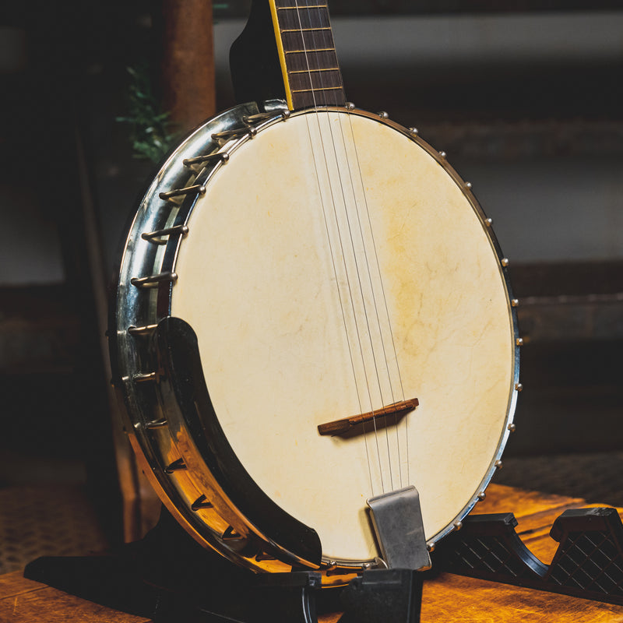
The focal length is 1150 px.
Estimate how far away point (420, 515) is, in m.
0.693
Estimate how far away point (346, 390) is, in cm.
69.3
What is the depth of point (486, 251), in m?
0.770
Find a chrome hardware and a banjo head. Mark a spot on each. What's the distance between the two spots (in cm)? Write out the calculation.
Chrome hardware: pixel (400, 529), depth ≈ 68.4 cm
Banjo head: pixel (315, 335), depth ≈ 68.6 cm
Offset in the image plane ≈ 12.6 cm
Depth offset = 68.6 - 68.4 = 0.2 cm
Total distance = sqrt(offset in the image plane^2 + depth offset^2) = sqrt(12.6^2 + 0.2^2) = 12.6 cm
